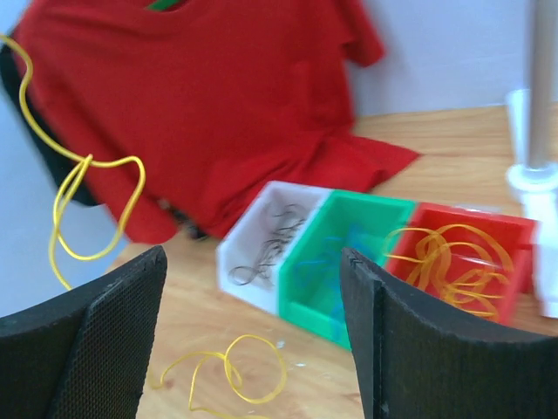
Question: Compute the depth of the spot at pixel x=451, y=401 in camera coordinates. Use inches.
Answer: Roughly 2.5 inches.

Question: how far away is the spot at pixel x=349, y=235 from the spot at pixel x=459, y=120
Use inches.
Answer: The distance is about 11.0 inches.

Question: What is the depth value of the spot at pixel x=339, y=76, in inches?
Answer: Roughly 24.7 inches.

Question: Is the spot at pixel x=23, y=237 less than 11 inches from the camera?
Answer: no

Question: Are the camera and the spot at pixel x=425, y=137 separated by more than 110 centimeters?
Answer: no

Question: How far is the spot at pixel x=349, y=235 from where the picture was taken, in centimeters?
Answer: I'd say 53.6 centimeters.

